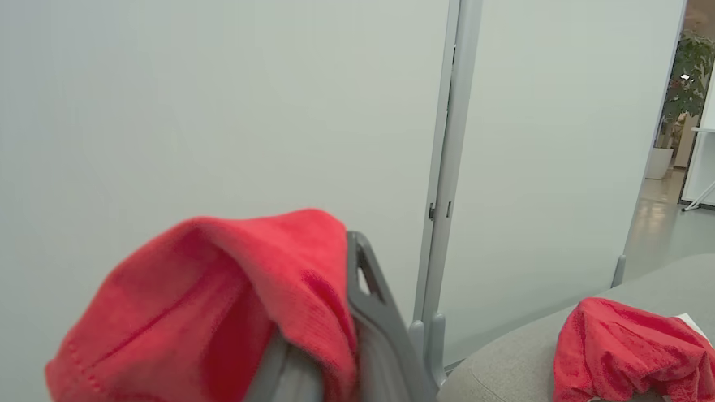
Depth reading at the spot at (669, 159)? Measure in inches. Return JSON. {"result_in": 165.9}
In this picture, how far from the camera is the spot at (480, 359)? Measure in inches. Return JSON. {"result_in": 23.4}
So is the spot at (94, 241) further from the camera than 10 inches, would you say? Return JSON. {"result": true}
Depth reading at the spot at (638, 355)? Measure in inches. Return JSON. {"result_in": 17.5}
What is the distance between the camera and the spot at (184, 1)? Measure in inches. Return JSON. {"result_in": 18.0}
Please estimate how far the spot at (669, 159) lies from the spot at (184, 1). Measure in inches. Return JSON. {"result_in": 199.6}
